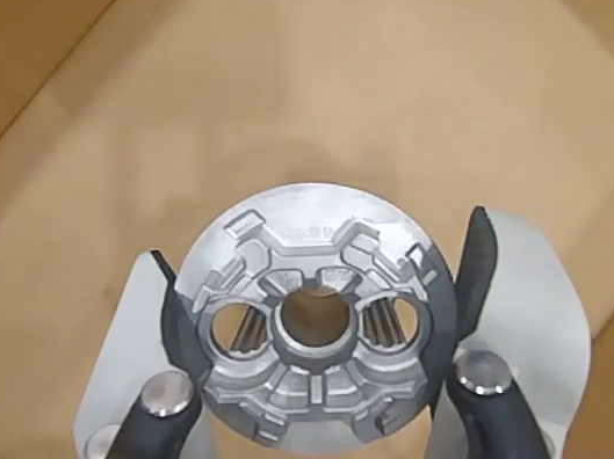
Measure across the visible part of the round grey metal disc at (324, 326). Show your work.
Actual span ≈ 5.4 cm
Opposite edges: (288, 186), (355, 444)
Span in the image = √((355 - 288)² + (444 - 186)²) = 267 px
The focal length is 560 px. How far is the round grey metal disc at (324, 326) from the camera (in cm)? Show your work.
Distance = focal length × actual span / span in the image = 560 × 5.4 / 267 = 11.3 cm
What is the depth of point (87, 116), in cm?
18.1
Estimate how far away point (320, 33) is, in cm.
19.4
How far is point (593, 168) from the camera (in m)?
0.212
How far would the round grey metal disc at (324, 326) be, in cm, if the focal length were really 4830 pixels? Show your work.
Distance = focal length × actual span / span in the image = 4830 × 5.4 / 267 = 97.7 cm
